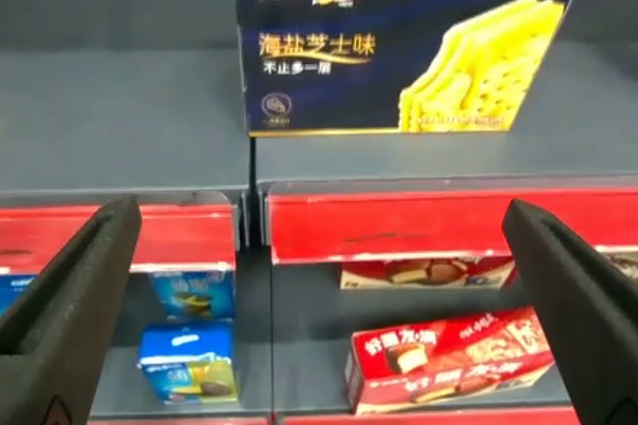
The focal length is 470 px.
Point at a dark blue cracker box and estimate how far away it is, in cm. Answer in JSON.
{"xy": [185, 351], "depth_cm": 45.7}
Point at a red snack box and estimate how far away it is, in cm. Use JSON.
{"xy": [473, 355], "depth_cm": 47.0}
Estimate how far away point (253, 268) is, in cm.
65.1
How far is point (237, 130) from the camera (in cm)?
26.2
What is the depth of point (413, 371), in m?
0.463
